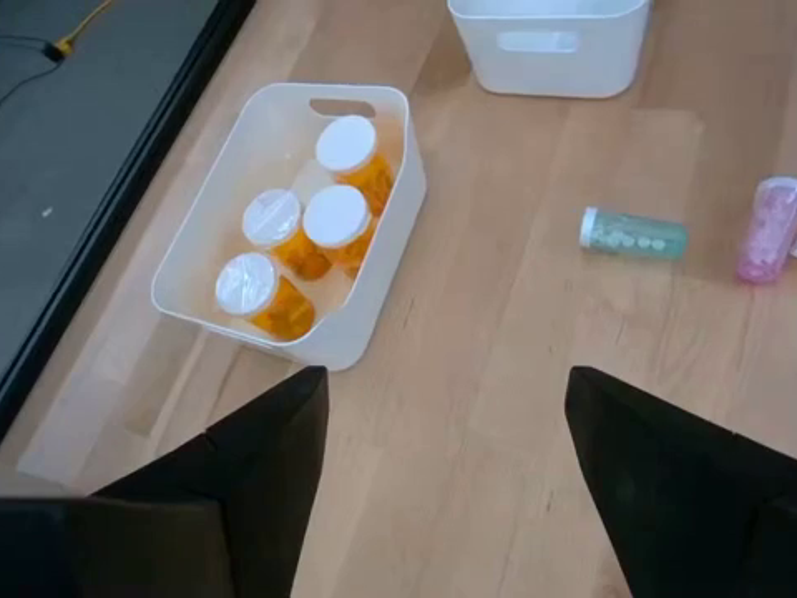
approx. length of the pink bottle near column 782, row 193 ... 67 millimeters.
the yellow bottle near column 274, row 231 depth ... 374 millimeters.
the teal bottle near column 616, row 233 range from camera ... 355 millimeters.
